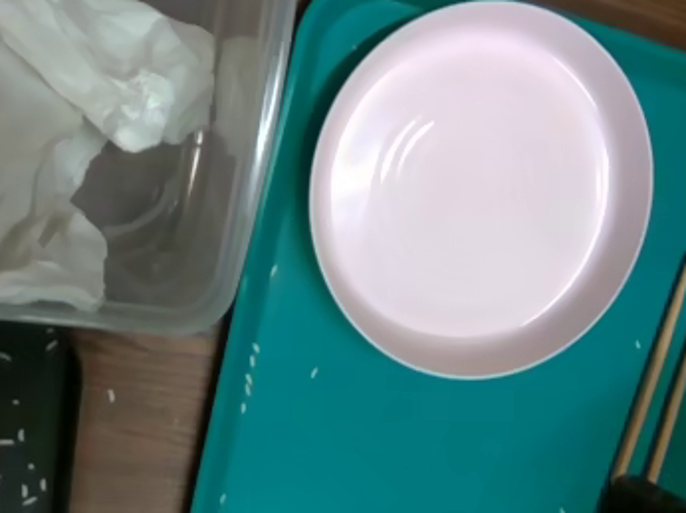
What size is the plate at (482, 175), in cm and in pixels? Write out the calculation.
Actual size ~ 18.6 cm
Edge pixels: (480, 2), (480, 377)
Size in pixels = 377 - 2 = 375 px
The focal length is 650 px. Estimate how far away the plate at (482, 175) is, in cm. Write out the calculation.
Depth = focal length * actual size / size in pixels = 650 * 18.6 / 375 = 32.2 cm
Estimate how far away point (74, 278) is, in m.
0.20
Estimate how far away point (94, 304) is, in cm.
20.4
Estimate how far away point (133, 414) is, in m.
0.32
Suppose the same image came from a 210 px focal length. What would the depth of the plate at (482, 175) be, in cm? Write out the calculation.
Depth = focal length * actual size / size in pixels = 210 * 18.6 / 375 = 10.4 cm
